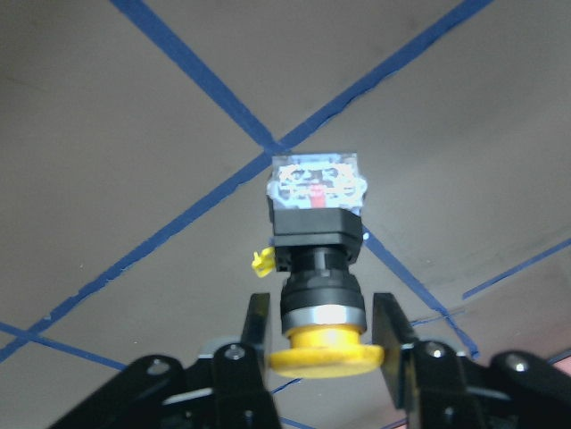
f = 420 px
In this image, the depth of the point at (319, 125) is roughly 22.8 centimetres.
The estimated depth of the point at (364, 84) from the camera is 21.6 centimetres.
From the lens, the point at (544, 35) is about 21.4 centimetres away.
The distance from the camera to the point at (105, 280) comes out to 28.3 centimetres.
